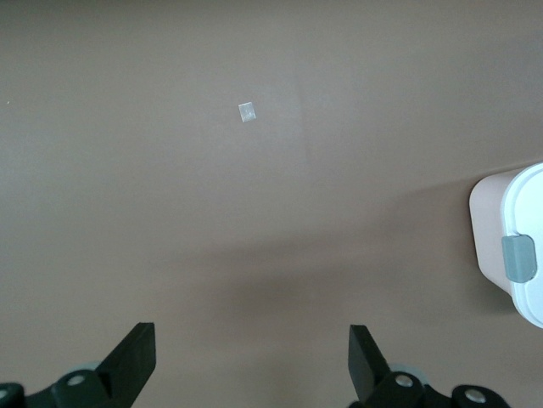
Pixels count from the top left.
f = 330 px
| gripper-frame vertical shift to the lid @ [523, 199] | up: 0.049 m |
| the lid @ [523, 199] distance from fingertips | 0.442 m |
